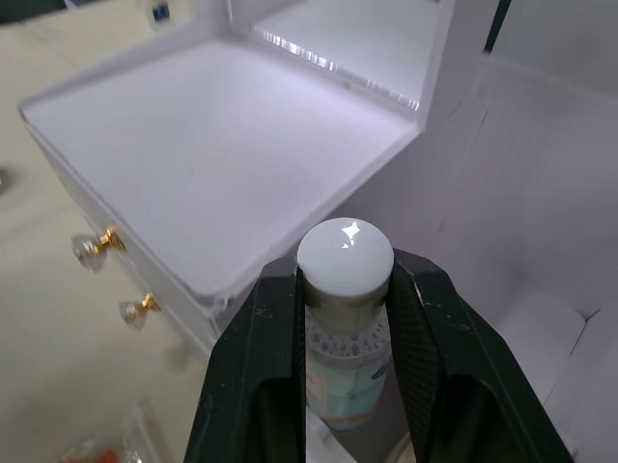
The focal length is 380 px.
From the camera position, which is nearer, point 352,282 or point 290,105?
point 352,282

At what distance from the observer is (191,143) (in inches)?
6.75

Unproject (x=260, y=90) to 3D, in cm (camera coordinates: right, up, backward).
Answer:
(-2.6, 7.2, -20.2)

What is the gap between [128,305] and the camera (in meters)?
0.25

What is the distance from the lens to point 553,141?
0.19 m

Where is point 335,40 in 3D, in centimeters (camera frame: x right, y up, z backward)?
(1.6, 11.2, -23.0)

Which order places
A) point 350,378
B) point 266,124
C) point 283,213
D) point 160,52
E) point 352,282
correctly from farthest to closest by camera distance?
point 160,52, point 266,124, point 283,213, point 350,378, point 352,282

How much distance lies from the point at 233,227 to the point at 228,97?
3.55 inches

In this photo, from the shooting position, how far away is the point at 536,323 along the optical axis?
0.790 ft

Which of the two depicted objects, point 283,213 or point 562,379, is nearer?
point 283,213

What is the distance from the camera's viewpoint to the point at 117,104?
7.52 inches

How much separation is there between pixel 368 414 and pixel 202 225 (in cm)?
9.1

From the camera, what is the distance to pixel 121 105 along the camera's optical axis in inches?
7.49

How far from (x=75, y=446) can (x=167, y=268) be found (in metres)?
0.15

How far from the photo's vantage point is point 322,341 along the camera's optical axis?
0.319 feet

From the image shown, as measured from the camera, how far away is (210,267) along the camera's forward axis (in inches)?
4.97

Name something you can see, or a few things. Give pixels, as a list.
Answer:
- slim clear bottle (346, 258)

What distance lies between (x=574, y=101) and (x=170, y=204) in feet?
0.61
